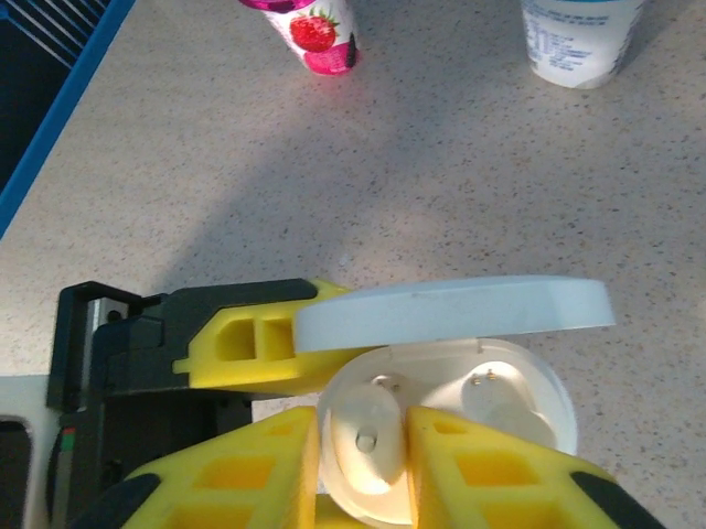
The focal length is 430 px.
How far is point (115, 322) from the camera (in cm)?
11.2
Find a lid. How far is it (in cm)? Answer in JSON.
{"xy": [479, 308], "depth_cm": 6.7}
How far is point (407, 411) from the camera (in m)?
0.088
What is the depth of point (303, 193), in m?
0.382
